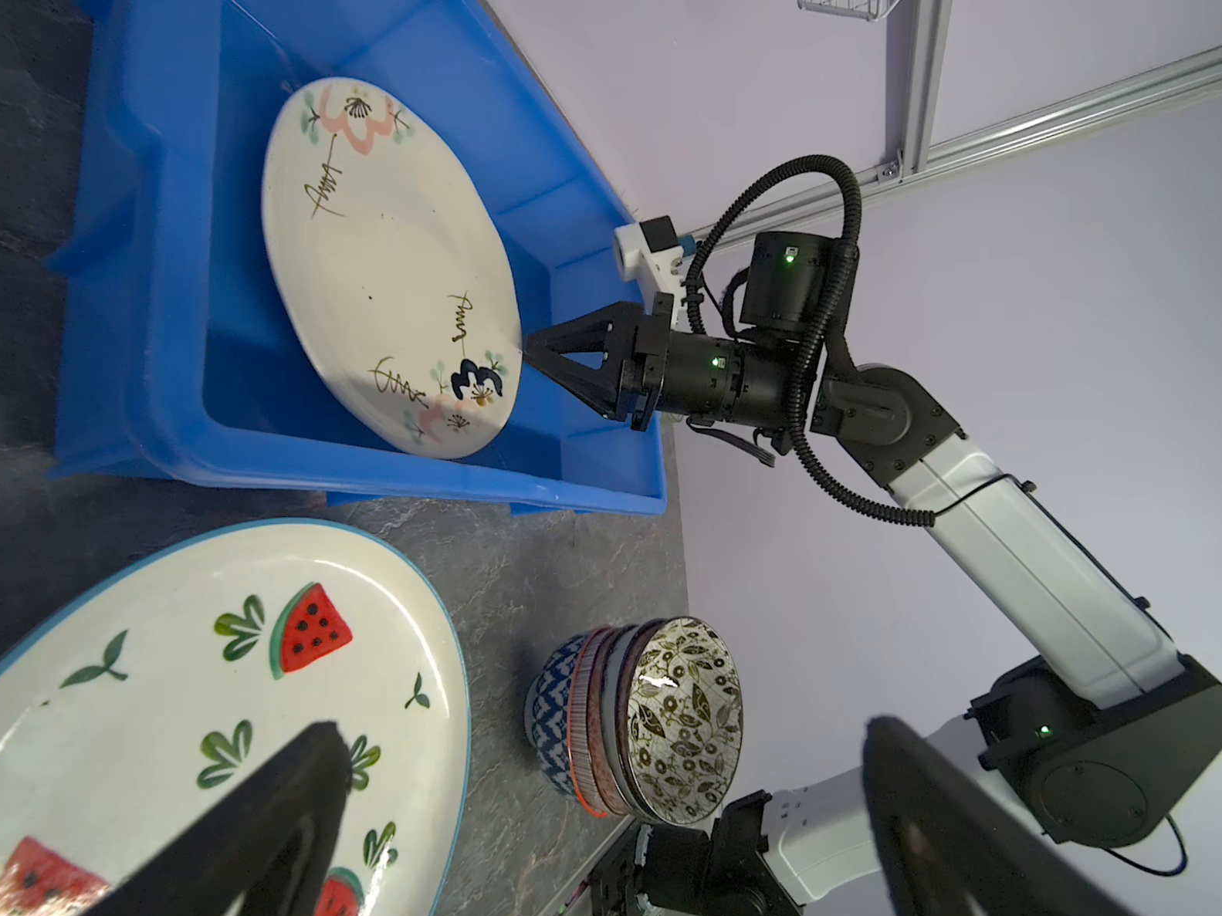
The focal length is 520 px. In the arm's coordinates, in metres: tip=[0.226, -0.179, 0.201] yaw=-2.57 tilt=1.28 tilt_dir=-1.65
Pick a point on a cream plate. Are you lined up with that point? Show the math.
Cream plate: at (391, 268)
Where the gripper would land if lowered vertically: (110, 735)
Offset right in the picture ≈ 0.072 m
Offset up in the picture ≈ 0.227 m
Picture right, in the arm's axes = (cos(yaw), sin(yaw)) = (cos(-2.57), sin(-2.57)) = (-0.841, -0.541)
Picture up, in the arm's axes = (-sin(yaw), cos(yaw)) = (0.541, -0.841)
Move = offset right · picture right + offset up · picture up = 0.072 · (-0.841, -0.541) + 0.227 · (0.541, -0.841) = (0.062, -0.230) m
Target = tip + move = (0.226, -0.179) + (0.062, -0.230) = (0.288, -0.409) m
Length of the move = √(0.062² + (-0.230)²) = 0.238 m
Lined up (within 0.02 m)? 0.238 ≥ 0.02, so no
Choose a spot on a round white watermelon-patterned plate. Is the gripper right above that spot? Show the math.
Round white watermelon-patterned plate: at (278, 625)
Where the gripper would land if lowered vertically: (110, 735)
Offset right in the picture ≈ 0.045 m
Offset up in the picture ≈ 0.034 m
Picture right, in the arm's axes = (cos(yaw), sin(yaw)) = (cos(-2.57), sin(-2.57)) = (-0.841, -0.541)
Picture up, in the arm's axes = (-sin(yaw), cos(yaw)) = (0.541, -0.841)
Move = offset right · picture right + offset up · picture up = 0.045 · (-0.841, -0.541) + 0.034 · (0.541, -0.841) = (-0.019, -0.053) m
Target = tip + move = (0.226, -0.179) + (-0.019, -0.053) = (0.207, -0.232) m
Length of the move = √((-0.019)² + (-0.053)²) = 0.056 m
Lined up (within 0.02 m)? 0.056 ≥ 0.02, so no
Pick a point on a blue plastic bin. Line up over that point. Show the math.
Blue plastic bin: at (195, 397)
Where the gripper would land if lowered vertically: (110, 735)
Offset right in the picture ≈ -0.037 m (measured in the arm's xy plane; from this camera angle, the point appears right of the landing spot)
Offset up in the picture ≈ 0.072 m
Picture right, in the arm's axes = (cos(yaw), sin(yaw)) = (cos(-2.57), sin(-2.57)) = (-0.841, -0.541)
Picture up, in the arm's axes = (-sin(yaw), cos(yaw)) = (0.541, -0.841)
Move = offset right · picture right + offset up · picture up = -0.037 · (-0.841, -0.541) + 0.072 · (0.541, -0.841) = (0.070, -0.041) m
Target = tip + move = (0.226, -0.179) + (0.070, -0.041) = (0.296, -0.220) m
Length of the move = √(0.070² + (-0.041)²) = 0.081 m
Already lined up (within 0.02 m)? 0.081 ≥ 0.02, so no
